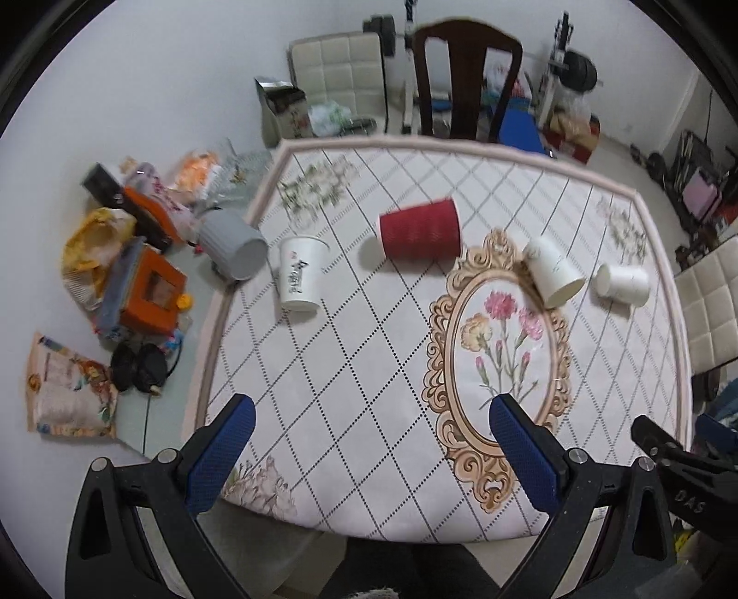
Point (525, 303) is how far from the camera?
Options: 363mm | 183mm
363mm
how much further is point (403, 244) than point (536, 463) from the cam
Options: 61mm | 284mm | 132mm
284mm
Can you tell if point (238, 120) is more than 470mm away from the camera?
Options: Yes | No
Yes
What is the distance between point (598, 263) and point (403, 244), measured point to point?
Options: 358mm | 3312mm | 1577mm | 751mm
358mm
Can you tell how far point (302, 131) is from the camera?
Options: 351mm | 223mm | 873mm | 553mm
873mm
Depth to point (598, 263), please.
Options: 649mm | 216mm | 375mm
375mm
distance camera point (530, 442)
Options: 284mm | 529mm | 82mm | 152mm
82mm
